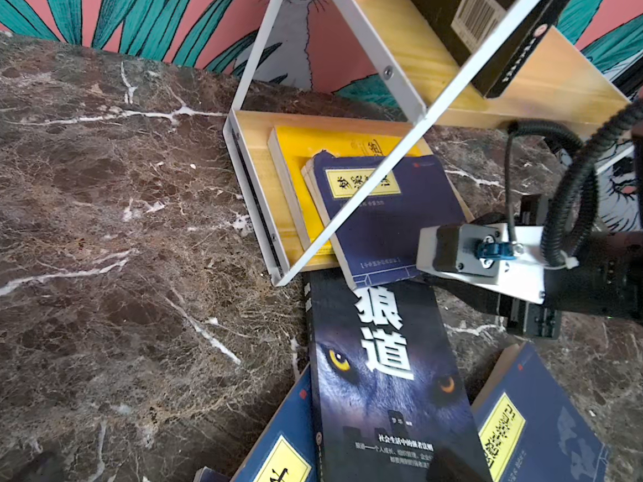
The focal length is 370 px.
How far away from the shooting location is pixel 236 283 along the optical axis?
0.35m

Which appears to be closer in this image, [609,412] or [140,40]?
[140,40]

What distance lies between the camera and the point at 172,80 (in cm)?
45.6

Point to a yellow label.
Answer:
(350, 183)

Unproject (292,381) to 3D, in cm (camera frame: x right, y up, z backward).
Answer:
(-2.8, -11.8, -33.1)

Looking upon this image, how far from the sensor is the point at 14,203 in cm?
27.9

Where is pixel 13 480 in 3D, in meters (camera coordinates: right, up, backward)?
(-0.065, -0.048, -0.066)

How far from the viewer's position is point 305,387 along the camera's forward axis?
0.31m

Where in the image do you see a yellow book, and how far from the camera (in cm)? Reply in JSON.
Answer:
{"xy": [325, 142], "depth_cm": 43.3}

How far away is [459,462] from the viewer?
92mm

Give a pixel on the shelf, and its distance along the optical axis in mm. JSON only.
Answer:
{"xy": [411, 51], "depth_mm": 260}

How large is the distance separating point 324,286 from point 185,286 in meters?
0.14

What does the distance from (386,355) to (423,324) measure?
0.07 m

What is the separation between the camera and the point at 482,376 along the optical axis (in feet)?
1.47

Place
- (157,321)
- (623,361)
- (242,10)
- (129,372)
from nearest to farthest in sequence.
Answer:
(129,372) < (157,321) < (242,10) < (623,361)

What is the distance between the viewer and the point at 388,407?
325mm

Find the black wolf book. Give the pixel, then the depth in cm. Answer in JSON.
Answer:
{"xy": [383, 396], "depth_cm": 33.0}

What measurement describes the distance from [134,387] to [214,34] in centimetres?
42.5

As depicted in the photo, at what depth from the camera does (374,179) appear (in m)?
0.27

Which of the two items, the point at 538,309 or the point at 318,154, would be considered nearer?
the point at 538,309

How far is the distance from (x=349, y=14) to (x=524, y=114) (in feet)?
0.44
